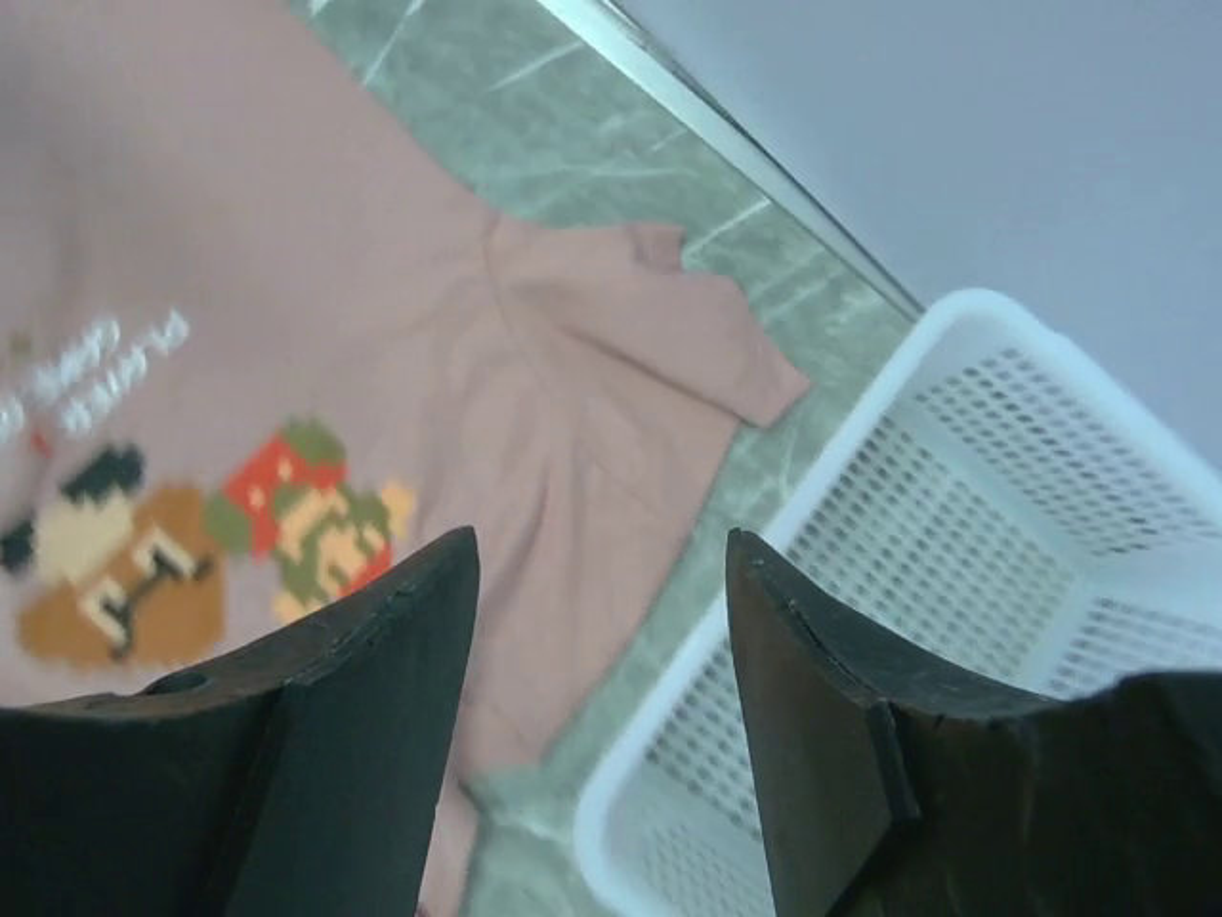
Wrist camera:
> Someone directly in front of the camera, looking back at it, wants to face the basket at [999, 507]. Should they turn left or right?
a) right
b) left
b
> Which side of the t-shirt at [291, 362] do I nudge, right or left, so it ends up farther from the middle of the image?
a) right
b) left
a
